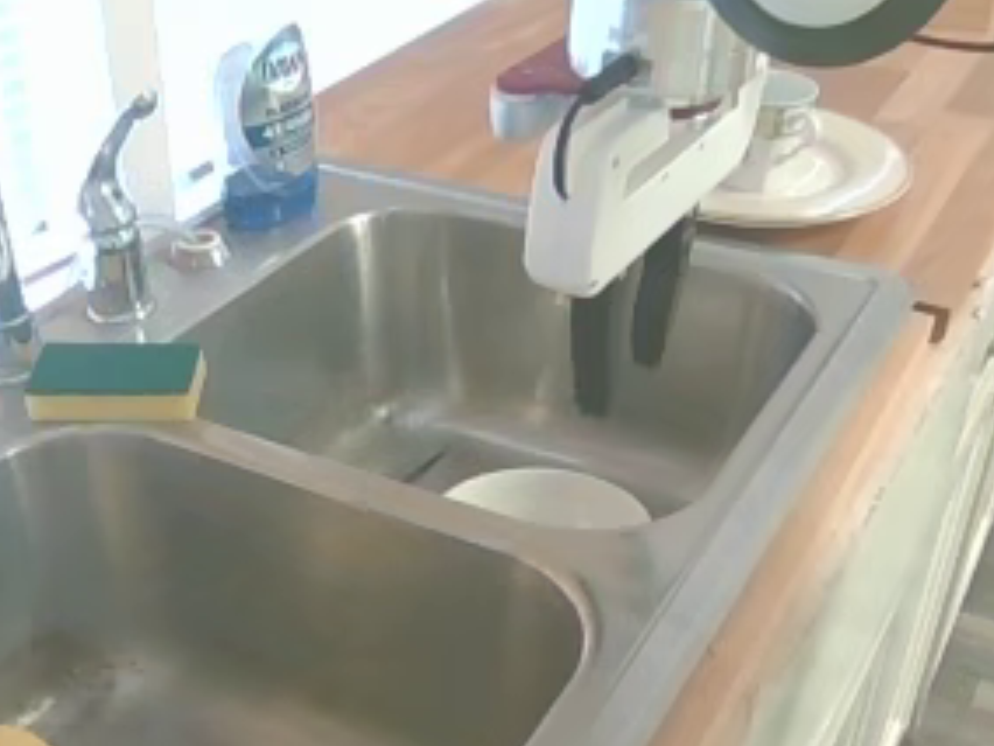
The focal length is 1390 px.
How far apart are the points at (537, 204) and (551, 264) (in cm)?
2.8
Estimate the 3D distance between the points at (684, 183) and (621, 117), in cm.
9.2
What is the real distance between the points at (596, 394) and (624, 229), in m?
0.111
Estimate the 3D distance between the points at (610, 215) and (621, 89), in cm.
5.8
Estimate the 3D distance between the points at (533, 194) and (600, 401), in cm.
14.6
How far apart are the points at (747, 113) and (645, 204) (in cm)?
12.5
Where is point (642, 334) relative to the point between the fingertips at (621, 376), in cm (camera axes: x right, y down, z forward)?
1.5, -2.5, 1.8
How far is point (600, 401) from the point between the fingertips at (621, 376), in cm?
4.0
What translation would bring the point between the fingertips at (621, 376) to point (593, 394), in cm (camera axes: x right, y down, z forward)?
-2.1, 1.1, -3.3
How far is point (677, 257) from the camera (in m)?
0.746
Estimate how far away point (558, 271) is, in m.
0.634
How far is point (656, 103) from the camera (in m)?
0.636
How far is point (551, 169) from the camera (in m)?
0.617
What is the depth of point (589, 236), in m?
0.618
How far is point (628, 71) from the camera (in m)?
0.625
